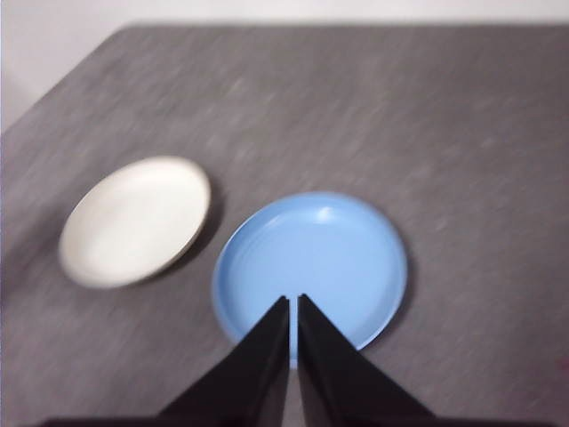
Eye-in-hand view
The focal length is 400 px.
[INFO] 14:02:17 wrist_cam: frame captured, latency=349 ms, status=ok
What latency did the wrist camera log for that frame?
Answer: 349 ms
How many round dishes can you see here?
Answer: Two.
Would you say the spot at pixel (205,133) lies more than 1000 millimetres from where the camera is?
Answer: nope
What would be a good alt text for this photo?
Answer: Two empty dishes on a dark surface, seen from just behind a dark gripper.
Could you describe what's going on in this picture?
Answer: Two round, shallow dishes, one blue and one off-white, sit on a dark grey-brown surface. Dark, blurry finger-like shapes, probably the gripper's, reach in from the bottom edge. A pale band runs along the top of the view.
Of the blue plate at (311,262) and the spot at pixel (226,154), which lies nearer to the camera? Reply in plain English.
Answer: Closer: the blue plate at (311,262)
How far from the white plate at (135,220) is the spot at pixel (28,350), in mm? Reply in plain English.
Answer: The distance is about 191 millimetres.
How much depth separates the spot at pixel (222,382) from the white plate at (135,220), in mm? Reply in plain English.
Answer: Something like 466 millimetres.
